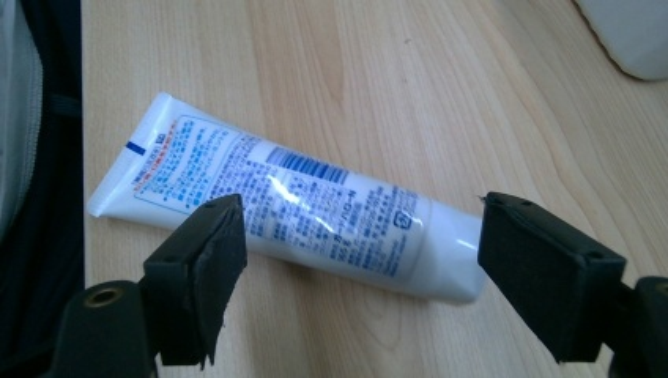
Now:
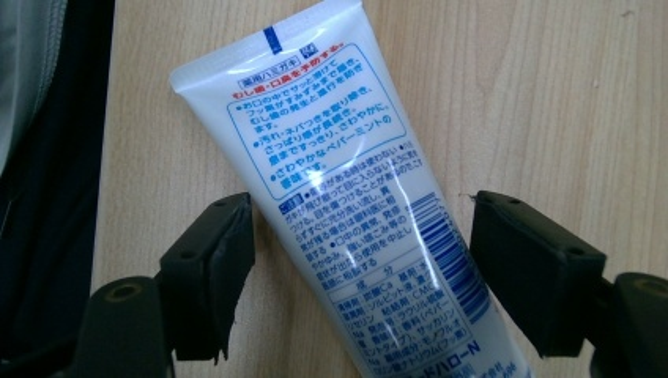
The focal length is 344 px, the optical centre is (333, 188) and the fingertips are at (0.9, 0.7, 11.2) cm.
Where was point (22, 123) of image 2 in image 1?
[6, 225]
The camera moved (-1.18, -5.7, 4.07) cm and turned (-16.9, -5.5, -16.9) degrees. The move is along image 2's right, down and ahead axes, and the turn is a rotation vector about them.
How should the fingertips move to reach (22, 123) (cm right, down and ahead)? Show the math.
Match in image 1: (6, 225)
Lens distortion: small
With the camera's turn undone = (6, 225) rotated by (16.9, 5.5, 16.9) degrees = (67, 35)
Parallax in y = 35 - 123 = -88 px
Pixels from centre = 35 - 188 = -153 px
Depth = (focal length · move down - pixels from centre · move ahead) / parallax = (344 · (-5.7) - (-153) · 4.07) / (-88) = (-1960.8 - (-622.71)) / (-88) = -1338.09 / (-88) = 15.2 cm
Right of the camera ≈ -13.9 cm
Down from the camera ≈ -2.9 cm
From the fingertips = (right, down, depth) - fingertips = (-13.9, -2.9, 15.2) - (0.9, 0.7, 11.2) = (-14.8, -3.6, 4.0) cm
Between the fingers? no
